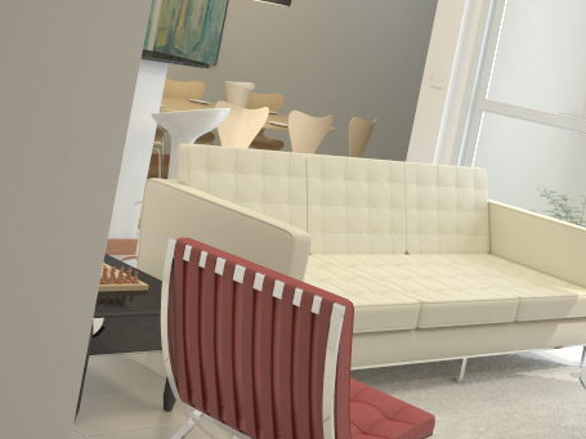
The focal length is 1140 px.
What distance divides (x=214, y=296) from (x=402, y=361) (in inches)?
74.7

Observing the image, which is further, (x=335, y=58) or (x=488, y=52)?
(x=335, y=58)

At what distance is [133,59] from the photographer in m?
2.01

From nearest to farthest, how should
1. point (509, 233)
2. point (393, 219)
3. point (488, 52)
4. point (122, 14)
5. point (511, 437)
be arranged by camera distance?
1. point (122, 14)
2. point (511, 437)
3. point (393, 219)
4. point (509, 233)
5. point (488, 52)

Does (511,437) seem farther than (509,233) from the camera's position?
No

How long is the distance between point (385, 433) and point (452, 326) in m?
1.92

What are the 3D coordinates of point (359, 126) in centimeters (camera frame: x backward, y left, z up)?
(-964, -56, 78)

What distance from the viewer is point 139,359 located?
5006mm

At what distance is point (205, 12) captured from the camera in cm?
1089

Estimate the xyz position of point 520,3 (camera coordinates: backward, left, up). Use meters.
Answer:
(-8.48, -1.69, 1.60)

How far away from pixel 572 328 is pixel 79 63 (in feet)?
15.6

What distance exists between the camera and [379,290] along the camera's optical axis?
532 centimetres

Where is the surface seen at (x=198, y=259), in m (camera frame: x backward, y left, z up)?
(-3.56, 0.29, -0.12)

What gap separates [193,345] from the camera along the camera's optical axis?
12.1 feet

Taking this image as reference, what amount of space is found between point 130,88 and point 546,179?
6664 mm

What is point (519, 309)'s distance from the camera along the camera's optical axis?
5829mm

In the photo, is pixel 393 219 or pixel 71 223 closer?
pixel 71 223

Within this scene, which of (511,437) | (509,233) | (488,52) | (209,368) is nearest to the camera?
(209,368)

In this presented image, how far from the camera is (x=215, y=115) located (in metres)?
6.37

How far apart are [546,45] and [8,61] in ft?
22.9

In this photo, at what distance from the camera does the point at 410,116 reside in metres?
13.6

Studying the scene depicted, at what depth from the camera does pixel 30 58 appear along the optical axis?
1.86 meters

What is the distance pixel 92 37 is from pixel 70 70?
7cm
